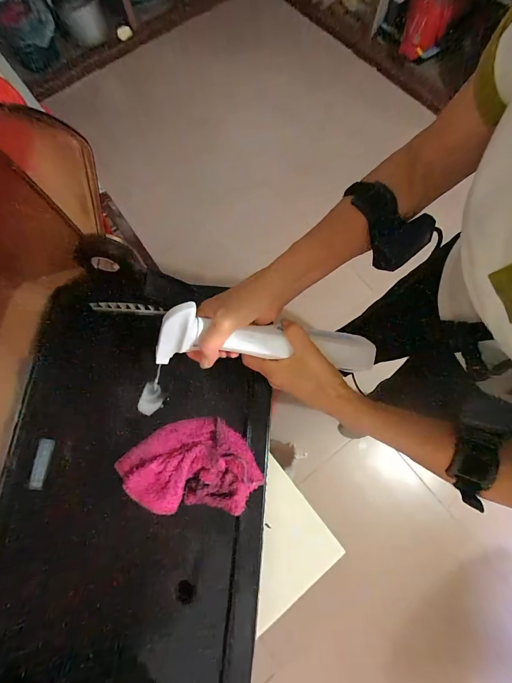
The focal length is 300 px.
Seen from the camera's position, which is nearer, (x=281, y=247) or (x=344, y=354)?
(x=344, y=354)

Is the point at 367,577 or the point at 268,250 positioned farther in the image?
the point at 367,577

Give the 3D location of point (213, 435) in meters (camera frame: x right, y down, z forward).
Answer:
(-0.054, 0.119, 0.381)

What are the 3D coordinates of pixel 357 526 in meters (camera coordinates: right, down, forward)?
(0.522, 0.952, 1.543)

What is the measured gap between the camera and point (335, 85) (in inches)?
29.87

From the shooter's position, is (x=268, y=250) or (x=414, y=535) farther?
(x=414, y=535)

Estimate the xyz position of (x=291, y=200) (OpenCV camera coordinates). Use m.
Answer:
(0.113, -0.457, 0.957)

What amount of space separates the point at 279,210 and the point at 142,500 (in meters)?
0.919

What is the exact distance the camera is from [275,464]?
449 millimetres

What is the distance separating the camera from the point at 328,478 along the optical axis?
5.392 feet

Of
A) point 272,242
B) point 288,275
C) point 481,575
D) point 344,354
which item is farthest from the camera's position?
point 481,575

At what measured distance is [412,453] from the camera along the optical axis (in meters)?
0.304

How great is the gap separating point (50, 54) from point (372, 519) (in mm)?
2805

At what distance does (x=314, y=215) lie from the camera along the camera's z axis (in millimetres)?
1051

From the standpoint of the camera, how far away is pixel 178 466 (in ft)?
1.186

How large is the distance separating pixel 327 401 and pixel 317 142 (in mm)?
785

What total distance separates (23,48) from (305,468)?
2.250 meters

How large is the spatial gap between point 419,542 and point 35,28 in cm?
300.8

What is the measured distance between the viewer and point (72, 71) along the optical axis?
1.503 meters

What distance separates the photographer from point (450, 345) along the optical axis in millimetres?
334

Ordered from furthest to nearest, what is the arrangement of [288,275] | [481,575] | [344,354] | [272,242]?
[481,575]
[272,242]
[344,354]
[288,275]

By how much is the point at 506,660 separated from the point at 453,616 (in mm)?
183

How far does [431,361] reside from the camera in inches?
13.16
